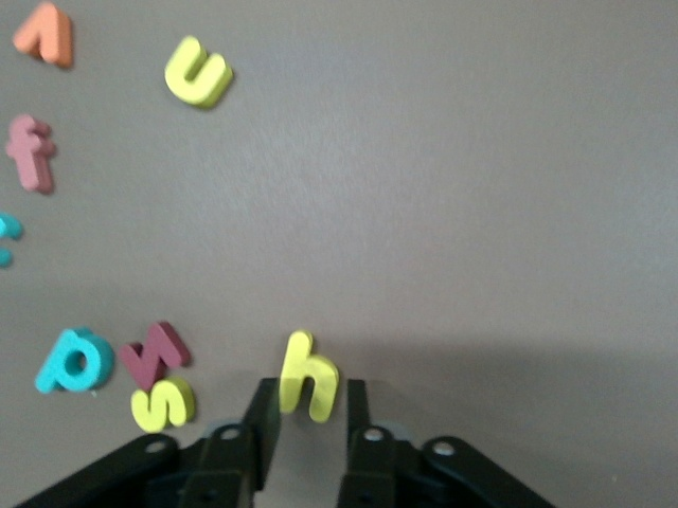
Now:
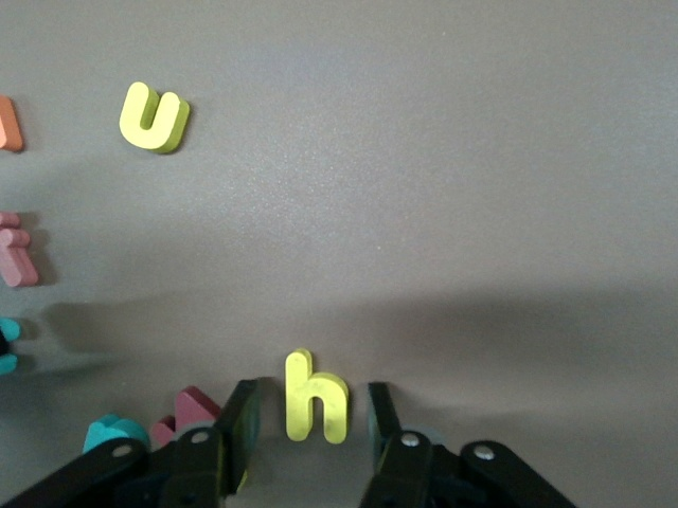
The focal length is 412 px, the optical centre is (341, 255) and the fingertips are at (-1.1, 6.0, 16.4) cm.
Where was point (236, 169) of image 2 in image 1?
[258, 140]
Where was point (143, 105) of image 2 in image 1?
[191, 59]
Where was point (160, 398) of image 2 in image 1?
[133, 324]
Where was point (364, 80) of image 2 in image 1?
[392, 95]
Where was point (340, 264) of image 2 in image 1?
[328, 249]
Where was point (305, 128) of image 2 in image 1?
[329, 120]
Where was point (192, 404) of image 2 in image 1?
[162, 337]
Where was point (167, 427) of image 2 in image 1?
[135, 351]
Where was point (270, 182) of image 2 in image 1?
[285, 160]
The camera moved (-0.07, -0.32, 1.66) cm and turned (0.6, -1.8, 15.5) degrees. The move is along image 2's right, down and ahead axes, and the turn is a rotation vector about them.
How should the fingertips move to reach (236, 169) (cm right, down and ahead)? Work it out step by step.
Same point in image 1: (258, 140)
Lens distortion: small
Without the rotation = (258, 140) rotated by (-0.6, 1.8, -15.5) degrees = (245, 170)
Shift in x = 245 − 236 = 9 px, too small to triangulate
Depth ≈ 16.5 cm
Right of the camera = (x − centre x) × depth ÷ focal length = (236 − 341) × 16.5 ÷ 412 = -4.2 cm
Down from the camera = (y − centre y) × depth ÷ focal length = (169 − 255) × 16.5 ÷ 412 = -3.4 cm
From the fingertips = (right, down, depth) − fingertips = (-4.2, -3.4, 16.5) − (-1.1, 6.0, 16.4) = (-3.1, -9.4, 0.1) cm
Would closing now pinch that exact spot? no
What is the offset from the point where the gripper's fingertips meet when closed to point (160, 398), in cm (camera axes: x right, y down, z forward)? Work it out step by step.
Same point in image 1: (133, 324)
Lens distortion: small
Without the rotation = (133, 324) rotated by (-0.6, 1.8, -15.5) degrees = (174, 378)
Shift in y = 378 − 398 = -20 px
Pixels from centre = 378 − 255 = 123 px
Depth = (focal length × move down − pixels from centre × move ahead) ÷ shift = (412 × (-0.32) − 123 × 1.66) ÷ (-20) = (-131.84 − 204.18) ÷ (-20) = -336.02 ÷ (-20) = 16.8 cm
Right of the camera = (x − centre x) × depth ÷ focal length = (160 − 341) × 16.8 ÷ 412 = -7.4 cm
Down from the camera = (y − centre y) × depth ÷ focal length = (398 − 255) × 16.8 ÷ 412 = 5.8 cm
From the fingertips = (right, down, depth) − fingertips = (-7.4, 5.8, 16.8) − (-1.1, 6.0, 16.4) = (-6.3, -0.2, 0.4) cm
Would closing now pinch that exact spot? no
